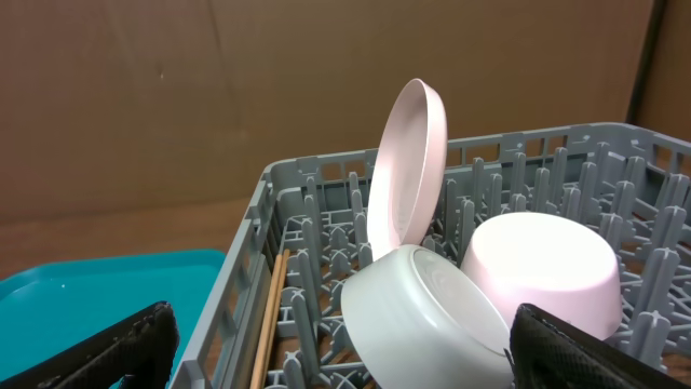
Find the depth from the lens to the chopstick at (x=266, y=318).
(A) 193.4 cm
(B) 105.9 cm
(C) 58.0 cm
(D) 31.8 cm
(D) 31.8 cm
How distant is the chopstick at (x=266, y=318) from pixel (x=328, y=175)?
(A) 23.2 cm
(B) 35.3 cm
(A) 23.2 cm
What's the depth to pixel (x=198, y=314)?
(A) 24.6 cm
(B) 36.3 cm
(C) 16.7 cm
(B) 36.3 cm
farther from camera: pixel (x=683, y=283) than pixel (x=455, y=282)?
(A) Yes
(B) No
(A) Yes
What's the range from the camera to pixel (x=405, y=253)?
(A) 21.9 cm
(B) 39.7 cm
(A) 21.9 cm
